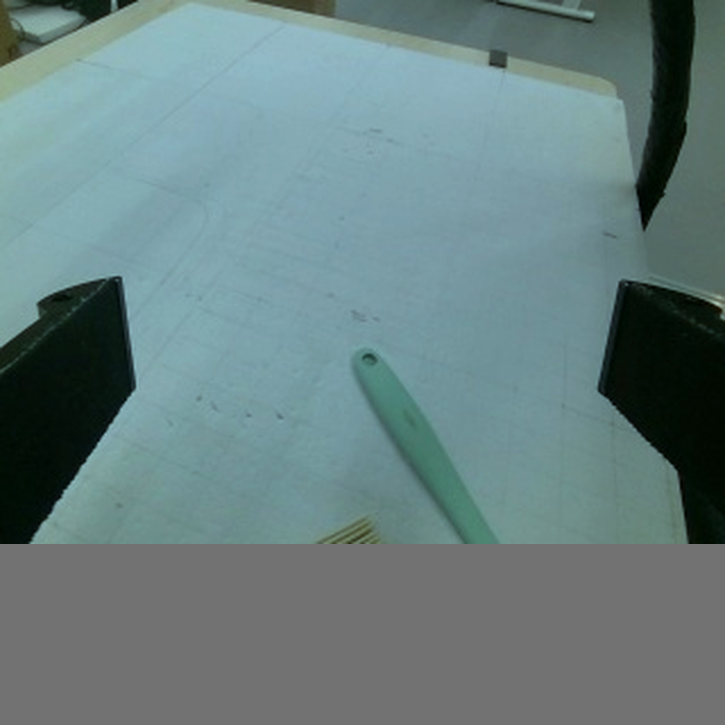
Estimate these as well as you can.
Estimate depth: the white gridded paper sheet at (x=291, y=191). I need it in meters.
about 0.348 m
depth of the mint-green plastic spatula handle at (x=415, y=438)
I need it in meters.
about 0.226 m
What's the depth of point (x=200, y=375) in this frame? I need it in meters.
about 0.237 m
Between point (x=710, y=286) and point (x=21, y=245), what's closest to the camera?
point (x=21, y=245)
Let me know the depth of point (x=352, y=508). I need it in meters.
about 0.206 m
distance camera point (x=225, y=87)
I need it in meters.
about 0.440 m
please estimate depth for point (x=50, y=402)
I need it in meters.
about 0.066 m
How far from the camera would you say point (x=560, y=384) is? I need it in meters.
about 0.266 m
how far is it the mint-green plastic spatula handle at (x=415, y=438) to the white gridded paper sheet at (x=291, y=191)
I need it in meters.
about 0.195 m
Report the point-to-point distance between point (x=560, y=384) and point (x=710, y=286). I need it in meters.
about 1.284 m
